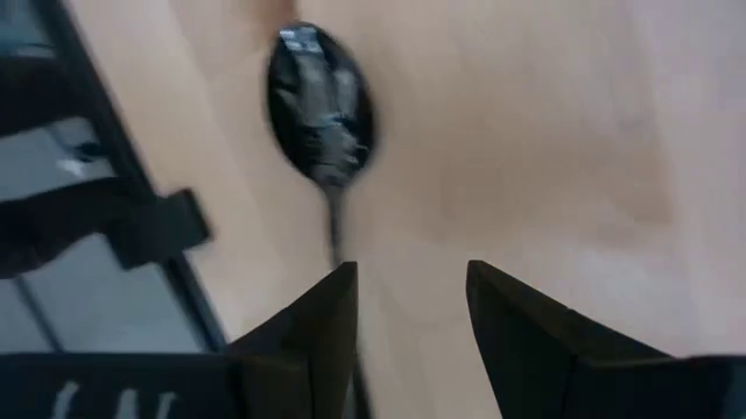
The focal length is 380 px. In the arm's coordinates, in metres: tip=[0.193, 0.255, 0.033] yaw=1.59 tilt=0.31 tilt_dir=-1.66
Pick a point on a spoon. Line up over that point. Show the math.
Spoon: at (319, 111)
Where the gripper would land: (431, 235)
Gap right in the picture: about -0.038 m
Gap up in the picture: about 0.044 m
Picture right, in the arm's axes = (cos(yaw), sin(yaw)) = (cos(1.59), sin(1.59)) = (-0.019, 1.000)
Picture up, in the arm's axes = (-sin(yaw), cos(yaw)) = (-1.000, -0.019)
Move = gap right * picture right + gap up * picture up = -0.038 * (-0.019, 1.000) + 0.044 * (-1.000, -0.019) = (-0.043, -0.039) m
Target = tip + move = (0.193, 0.255) + (-0.043, -0.039) = (0.150, 0.216) m
Length of the move = sqrt((-0.043)^2 + (-0.039)^2) = 0.058 m
Lined up before moving (within 0.02 m)? 0.058 >= 0.02, so no
